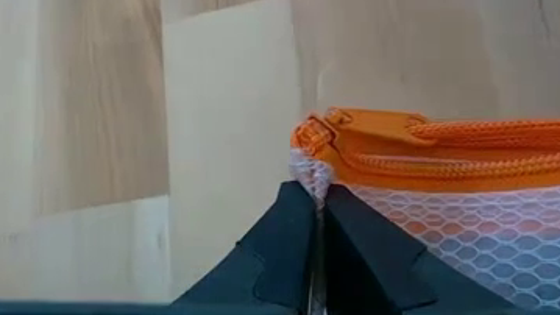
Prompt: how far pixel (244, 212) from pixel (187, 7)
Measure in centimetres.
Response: Around 6.6 cm.

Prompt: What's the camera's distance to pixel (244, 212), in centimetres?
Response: Around 13.3 cm.

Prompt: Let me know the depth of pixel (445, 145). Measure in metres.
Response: Around 0.117 m.

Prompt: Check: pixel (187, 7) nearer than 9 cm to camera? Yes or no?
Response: No.

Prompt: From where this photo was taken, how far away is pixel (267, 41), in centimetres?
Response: Around 14.3 cm.

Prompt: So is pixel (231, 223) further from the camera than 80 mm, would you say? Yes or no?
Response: Yes.

